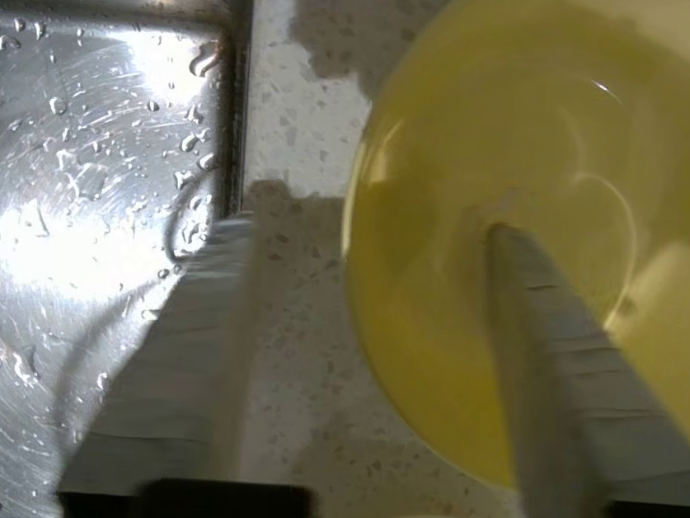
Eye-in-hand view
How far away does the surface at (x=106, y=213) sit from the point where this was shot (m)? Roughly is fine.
Around 0.35 m.

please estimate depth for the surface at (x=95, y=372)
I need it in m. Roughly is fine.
Around 0.36 m.

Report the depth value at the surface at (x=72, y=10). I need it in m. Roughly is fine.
Around 0.32 m.

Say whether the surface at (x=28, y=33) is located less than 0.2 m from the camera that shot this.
No.

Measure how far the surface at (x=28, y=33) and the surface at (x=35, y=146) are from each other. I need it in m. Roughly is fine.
Around 0.07 m.

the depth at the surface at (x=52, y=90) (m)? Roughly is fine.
Around 0.33 m.

